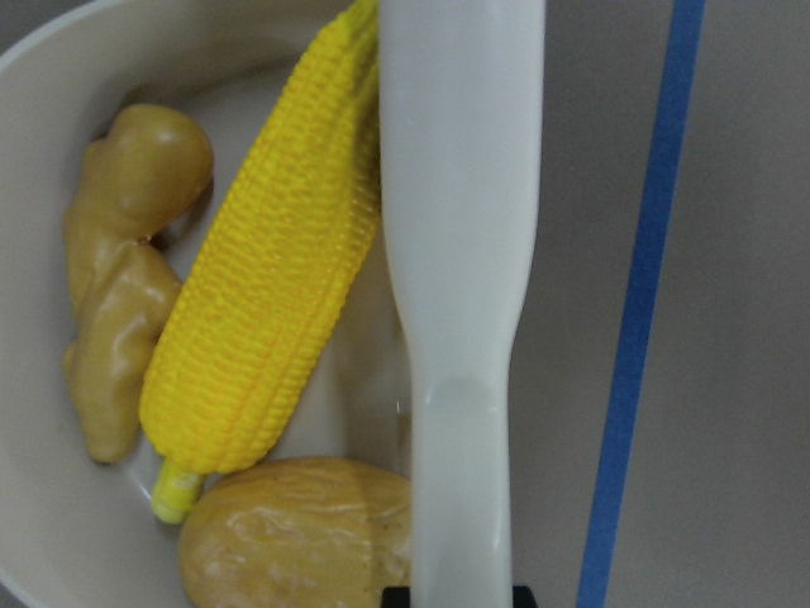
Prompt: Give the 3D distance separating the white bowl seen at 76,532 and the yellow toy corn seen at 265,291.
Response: 11.3 centimeters

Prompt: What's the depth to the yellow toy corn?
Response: 18.3 centimeters

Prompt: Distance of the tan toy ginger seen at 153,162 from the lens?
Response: 19.8 centimeters

